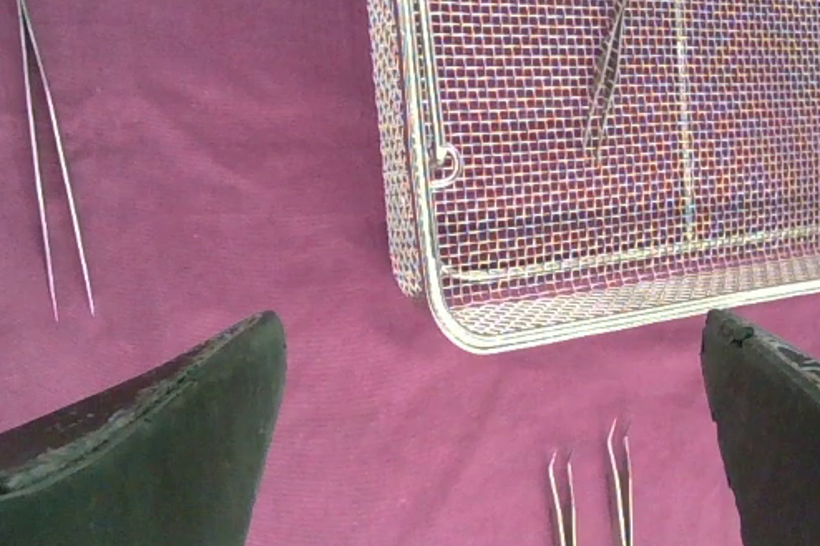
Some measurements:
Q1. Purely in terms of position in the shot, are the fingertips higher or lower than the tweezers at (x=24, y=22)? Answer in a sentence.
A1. In the shot, the fingertips appear lower than the tweezers at (x=24, y=22).

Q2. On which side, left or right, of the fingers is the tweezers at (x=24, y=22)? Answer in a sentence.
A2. It's left for the tweezers at (x=24, y=22).

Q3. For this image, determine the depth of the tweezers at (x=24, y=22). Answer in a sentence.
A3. That's 0.255 metres.

